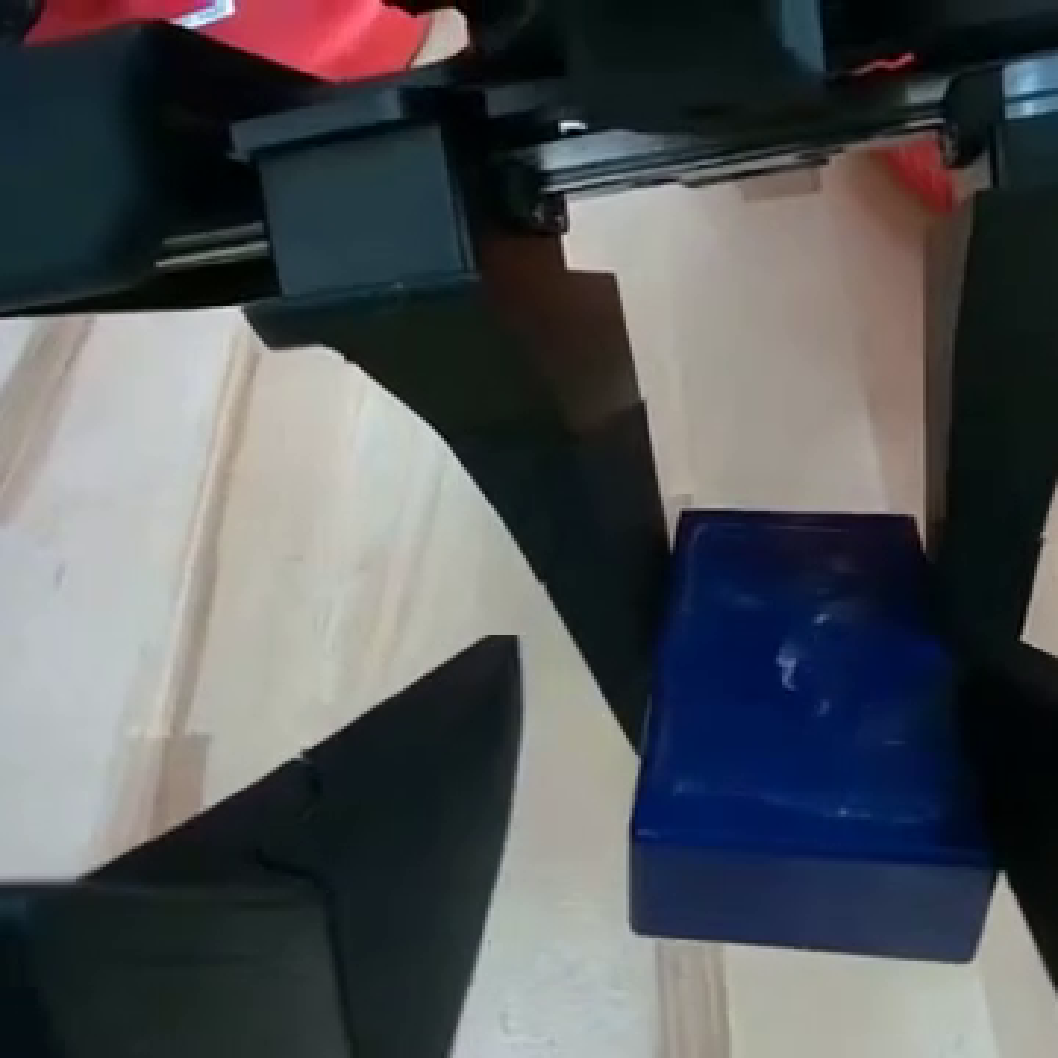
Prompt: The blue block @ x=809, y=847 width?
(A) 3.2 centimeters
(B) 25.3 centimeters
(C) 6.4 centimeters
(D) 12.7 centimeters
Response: (A)

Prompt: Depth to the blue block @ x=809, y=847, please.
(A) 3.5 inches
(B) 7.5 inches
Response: (A)

